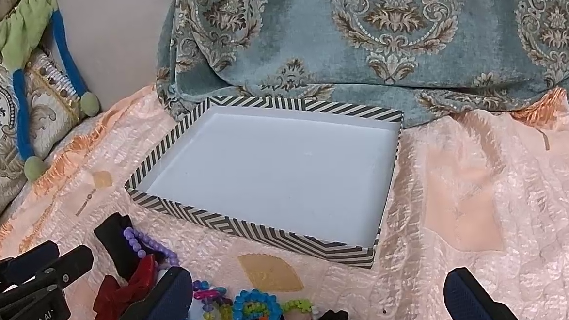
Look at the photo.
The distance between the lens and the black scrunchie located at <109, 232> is 0.295m.
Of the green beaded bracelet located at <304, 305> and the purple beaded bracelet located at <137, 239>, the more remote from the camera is the purple beaded bracelet.
